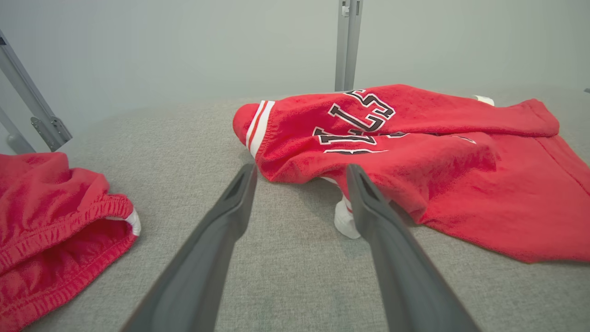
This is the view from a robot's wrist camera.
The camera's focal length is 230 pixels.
The estimated depth of the spot at pixel 495,260 from the camera is 169 millimeters.
The spot at pixel 94,112 is at a depth of 743 millimeters.
The spot at pixel 507,178 sits 223 millimeters from the camera.
From where the picture was taken, the spot at pixel 317,35 is about 648 millimeters away.
